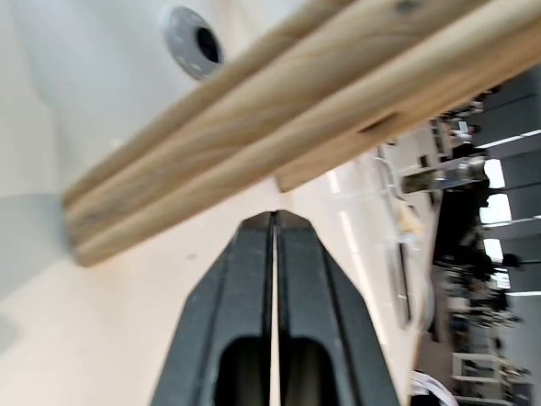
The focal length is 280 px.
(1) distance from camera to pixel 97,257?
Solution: It's about 117 mm away.
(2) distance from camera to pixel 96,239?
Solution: It's about 111 mm away.
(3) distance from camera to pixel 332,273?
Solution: It's about 68 mm away.
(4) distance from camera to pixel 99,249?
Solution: It's about 113 mm away.
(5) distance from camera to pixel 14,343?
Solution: It's about 100 mm away.
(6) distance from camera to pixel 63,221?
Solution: It's about 122 mm away.
